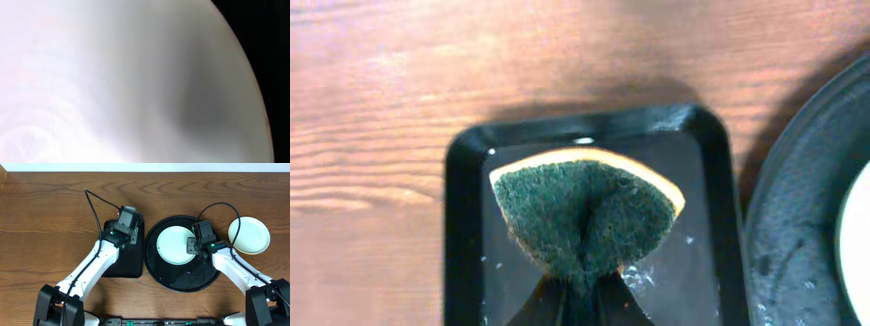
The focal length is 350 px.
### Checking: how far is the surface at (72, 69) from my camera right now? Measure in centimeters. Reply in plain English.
Measured from the camera, the surface at (72, 69) is 15 centimetres away.

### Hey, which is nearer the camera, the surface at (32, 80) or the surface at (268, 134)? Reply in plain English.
The nearer to the camera, of the surface at (32, 80) and the surface at (268, 134), is the surface at (268, 134).

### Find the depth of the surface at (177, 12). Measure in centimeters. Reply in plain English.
The estimated depth of the surface at (177, 12) from the camera is 13 centimetres.

